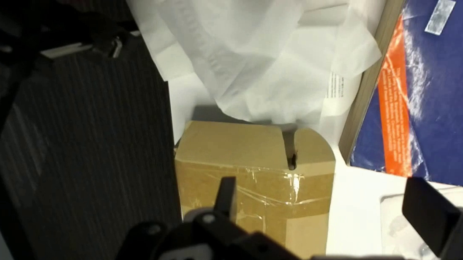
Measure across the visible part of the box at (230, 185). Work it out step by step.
Actual size ≈ 15.6 cm
Edges: (176, 179), (330, 196)
Apparent size = √((330 - 176)² + (196 - 179)²) = 155 px
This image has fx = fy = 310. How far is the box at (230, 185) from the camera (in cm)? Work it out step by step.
Distance from the camera = focal length · actual size / apparent size = 310 · 15.6 / 155 = 31.2 cm
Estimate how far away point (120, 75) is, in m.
1.17
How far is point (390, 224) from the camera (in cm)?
38.6
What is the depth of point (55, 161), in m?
1.36
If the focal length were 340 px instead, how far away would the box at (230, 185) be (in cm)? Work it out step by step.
Distance from the camera = focal length · actual size / apparent size = 340 · 15.6 / 155 = 34.2 cm
